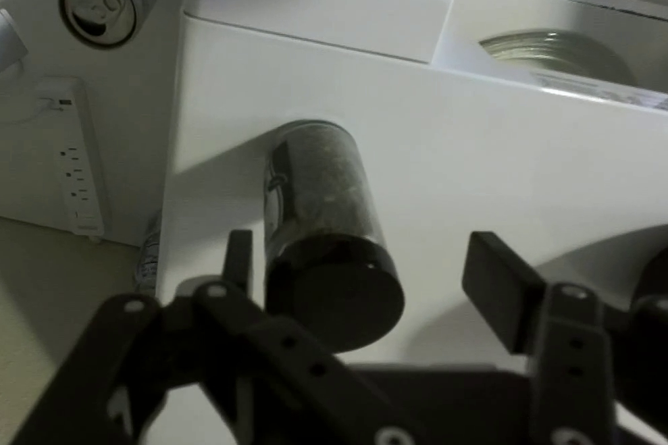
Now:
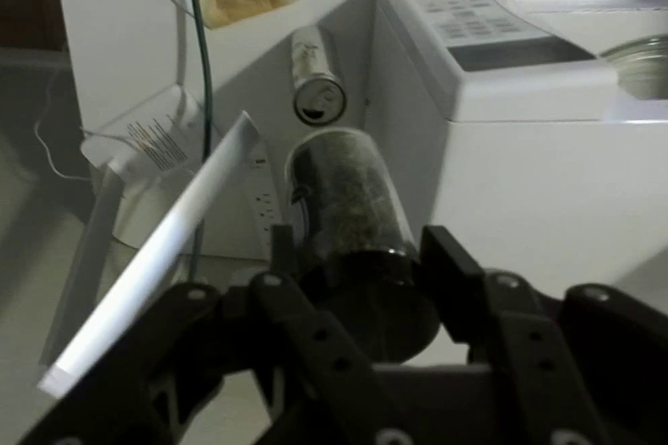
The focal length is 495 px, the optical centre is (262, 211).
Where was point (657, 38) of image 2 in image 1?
[555, 34]
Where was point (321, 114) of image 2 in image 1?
[101, 30]
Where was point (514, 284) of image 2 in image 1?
on the gripper
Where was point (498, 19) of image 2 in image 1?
out of view
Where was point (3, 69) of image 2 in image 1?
out of view
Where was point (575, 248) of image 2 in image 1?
hidden
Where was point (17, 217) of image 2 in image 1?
out of view
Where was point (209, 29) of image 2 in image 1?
out of view
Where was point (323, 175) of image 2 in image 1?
moved
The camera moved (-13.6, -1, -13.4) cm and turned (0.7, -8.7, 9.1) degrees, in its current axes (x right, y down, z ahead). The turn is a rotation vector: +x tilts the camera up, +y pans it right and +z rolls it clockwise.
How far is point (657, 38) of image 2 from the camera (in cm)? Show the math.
In image 1: (555, 34)
Lens distortion: small
With the camera's turn undone = (555, 34) rotated by (-0.7, 8.7, -9.1) degrees = (629, -32)
Parallax in y = -32 − 38 = -70 px
Pixels from centre = -32 − 211 = -243 px
Depth = (focal length × move down − pixels from centre × move ahead) / parallax = (495 × (-1) − (-243) × (-13.4)) / (-70) = (-495 − 3256.2) / (-70) = -3751.2 / (-70) = 53.6 cm
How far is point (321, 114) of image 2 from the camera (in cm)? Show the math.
In image 1: (101, 30)
Lens distortion: small
With the camera's turn undone = (101, 30) rotated by (-0.7, 8.7, -9.1) degrees = (156, 65)
Parallax in x = 156 − 321 = -165 px
Pixels from centre = 156 − 262 = -106 px
Depth = (focal length × move right − pixels from centre × move ahead) / parallax = (495 × (-13.6) − (-106) × (-13.4)) / (-165) = (-6732 − 1420.4) / (-165) = -8152.4 / (-165) = 49.4 cm
